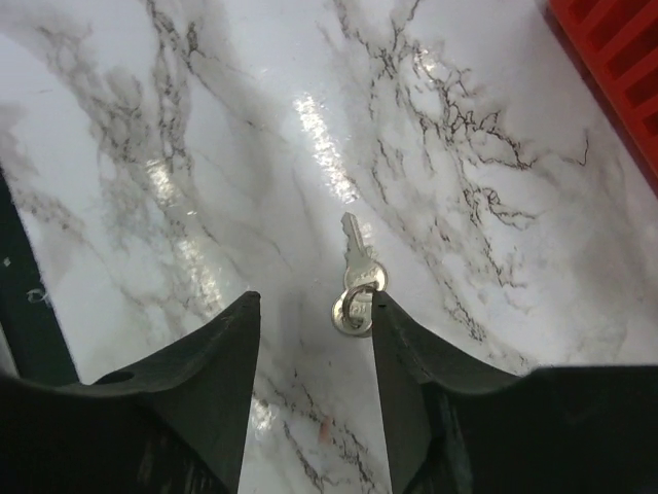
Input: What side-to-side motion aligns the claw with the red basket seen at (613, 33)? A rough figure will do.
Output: Roughly 12 cm to the right.
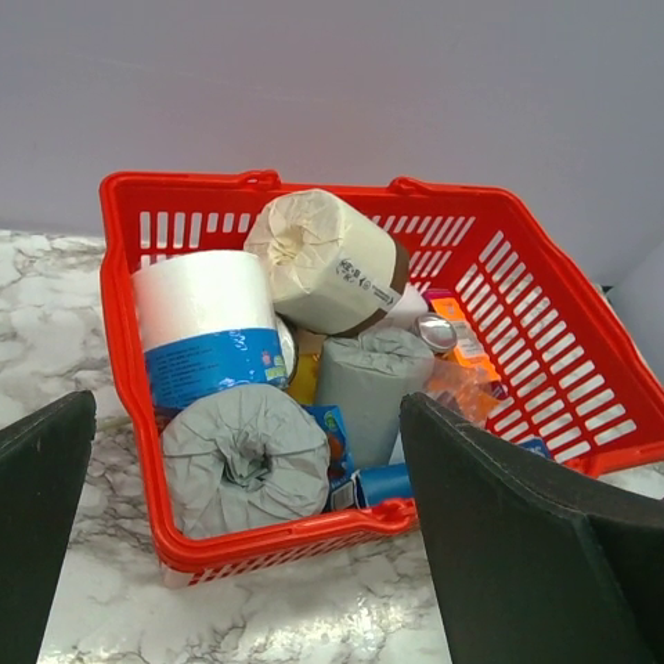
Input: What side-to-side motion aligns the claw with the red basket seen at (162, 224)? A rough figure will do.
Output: Roughly 9 cm to the left.
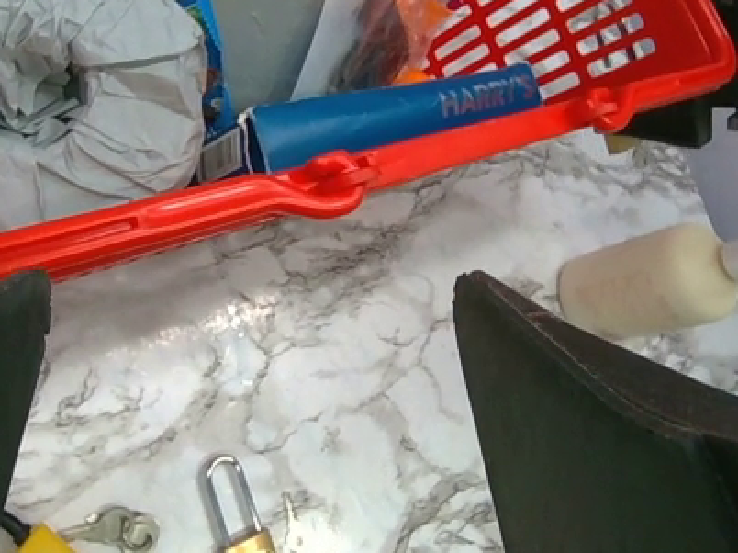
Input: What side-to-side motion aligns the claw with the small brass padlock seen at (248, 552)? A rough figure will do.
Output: Roughly 1 cm to the left.
